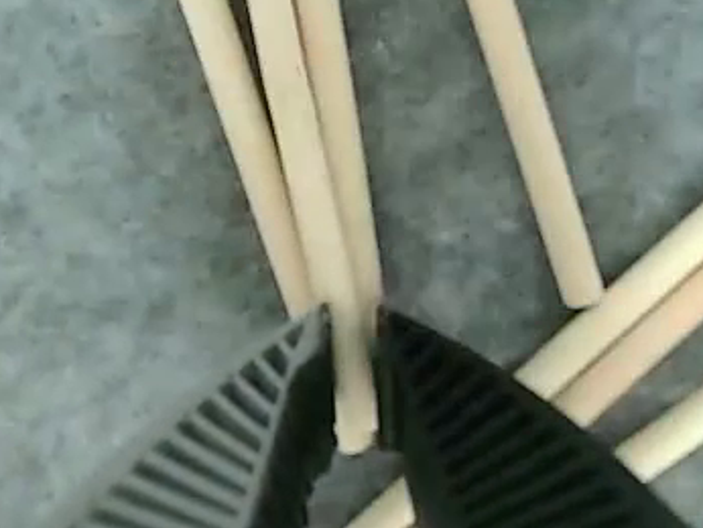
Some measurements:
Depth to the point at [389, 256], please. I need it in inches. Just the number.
5.6
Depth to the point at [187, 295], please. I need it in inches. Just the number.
5.7
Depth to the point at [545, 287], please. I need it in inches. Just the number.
5.6
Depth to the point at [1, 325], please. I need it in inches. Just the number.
5.9
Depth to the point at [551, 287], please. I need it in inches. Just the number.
5.6
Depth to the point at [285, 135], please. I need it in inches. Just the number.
5.0
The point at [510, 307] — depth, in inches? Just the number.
5.7
